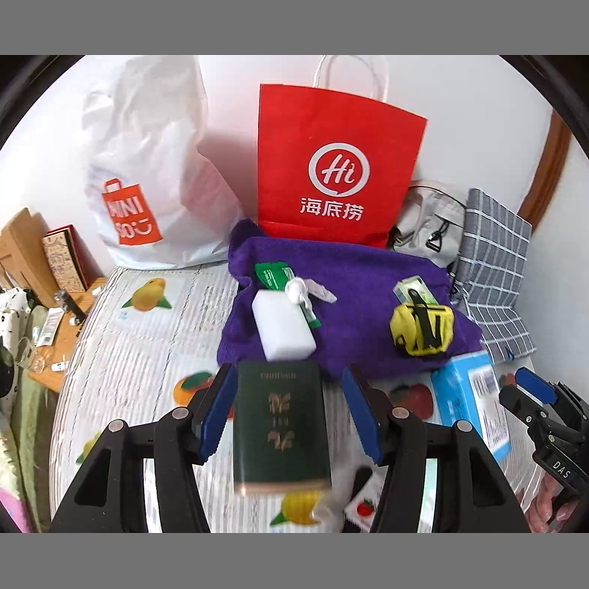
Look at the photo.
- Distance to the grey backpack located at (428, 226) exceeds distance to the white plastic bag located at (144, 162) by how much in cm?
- ~18.1 centimeters.
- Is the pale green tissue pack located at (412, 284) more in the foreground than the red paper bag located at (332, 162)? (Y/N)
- N.
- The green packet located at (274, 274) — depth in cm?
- ~33.3 centimeters.
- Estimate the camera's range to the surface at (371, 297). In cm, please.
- ~34.0 centimeters.
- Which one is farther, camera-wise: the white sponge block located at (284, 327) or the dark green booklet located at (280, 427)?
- The white sponge block.
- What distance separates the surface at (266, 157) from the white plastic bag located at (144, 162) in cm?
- ~16.1 centimeters.
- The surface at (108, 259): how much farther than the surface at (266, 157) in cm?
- ~22.6 centimeters.
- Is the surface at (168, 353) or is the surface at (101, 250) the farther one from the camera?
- The surface at (101, 250).
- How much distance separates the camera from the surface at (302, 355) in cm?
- ~23.7 centimeters.
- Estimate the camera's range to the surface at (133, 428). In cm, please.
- ~6.0 centimeters.
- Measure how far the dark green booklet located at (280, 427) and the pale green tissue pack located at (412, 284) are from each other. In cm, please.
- ~29.7 centimeters.
